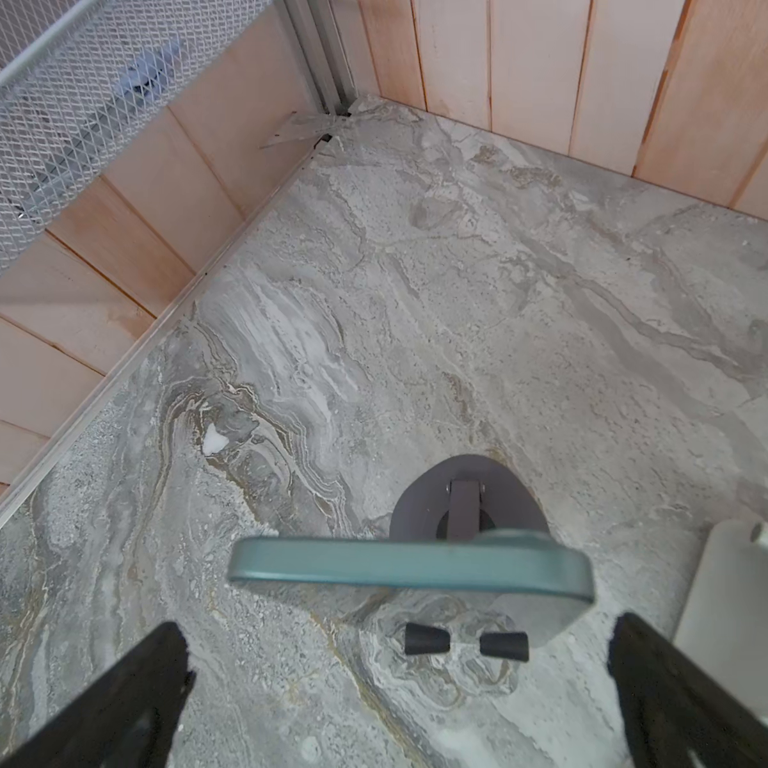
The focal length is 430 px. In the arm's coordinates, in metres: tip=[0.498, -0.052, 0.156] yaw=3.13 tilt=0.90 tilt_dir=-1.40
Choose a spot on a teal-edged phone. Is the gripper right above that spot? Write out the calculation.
Teal-edged phone: pixel (411, 564)
Going straight down, the gripper lands at: (452, 618)
Offset right in the picture ≈ 0.009 m (measured in the arm's xy plane; from this camera angle, the point appears left of the landing spot)
Offset up in the picture ≈ 0.014 m
Picture right, in the arm's axes = (cos(yaw), sin(yaw)) = (cos(3.13), sin(3.13)) = (-1.000, 0.012)
Picture up, in the arm's axes = (-sin(yaw), cos(yaw)) = (-0.012, -1.000)
Move = offset right × picture right + offset up × picture up = 0.009 × (-1.000, 0.012) + 0.014 × (-0.012, -1.000) = (-0.009, -0.014) m
New position = tip + move = (0.498, -0.052) + (-0.009, -0.014) = (0.489, -0.066) m
Length of the move = √((-0.009)² + (-0.014)²) = 0.017 m
Lined up (within 0.02 m)? 0.017 < 0.02, so yes
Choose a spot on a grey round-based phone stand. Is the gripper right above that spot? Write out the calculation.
Grey round-based phone stand: pixel (459, 491)
Going straight down, the gripper lands at: (452, 618)
Offset right in the picture ≈ 0.008 m
Offset up in the picture ≈ 0.057 m
Picture right, in the arm's axes = (cos(yaw), sin(yaw)) = (cos(3.13), sin(3.13)) = (-1.000, 0.012)
Picture up, in the arm's axes = (-sin(yaw), cos(yaw)) = (-0.012, -1.000)
Move = offset right × picture right + offset up × picture up = 0.008 × (-1.000, 0.012) + 0.057 × (-0.012, -1.000) = (-0.009, -0.057) m
New position = tip + move = (0.498, -0.052) + (-0.009, -0.057) = (0.489, -0.109) m
Length of the move = √((-0.009)² + (-0.057)²) = 0.058 m
Lined up (within 0.02 m)? 0.058 ≥ 0.02, so no
